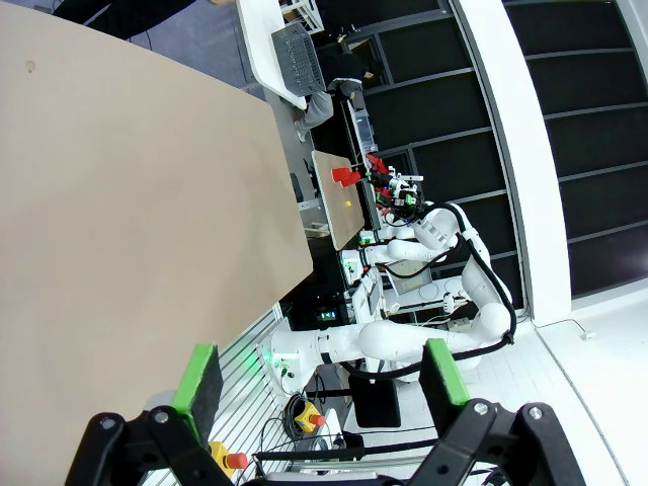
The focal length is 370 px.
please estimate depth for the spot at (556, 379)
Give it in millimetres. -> 2507 mm.
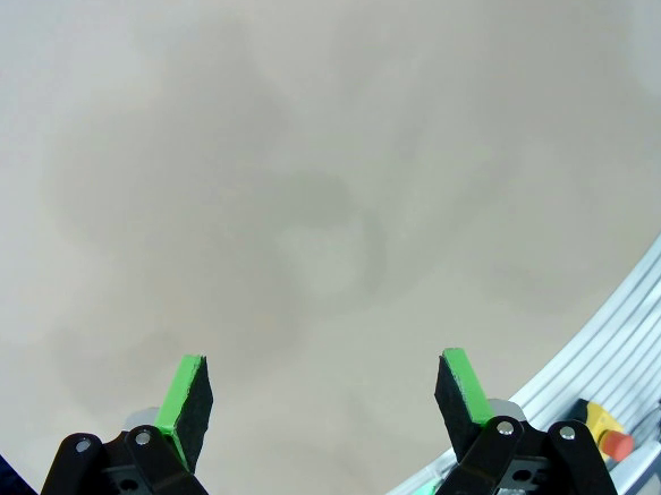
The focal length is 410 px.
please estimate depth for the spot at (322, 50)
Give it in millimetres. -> 269 mm.
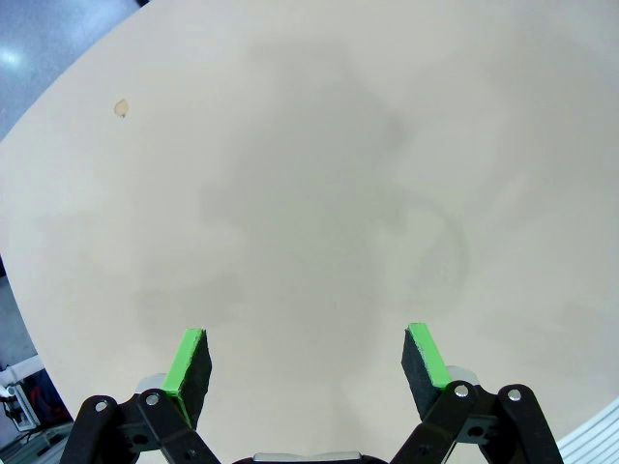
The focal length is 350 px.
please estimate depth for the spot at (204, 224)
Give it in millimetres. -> 280 mm.
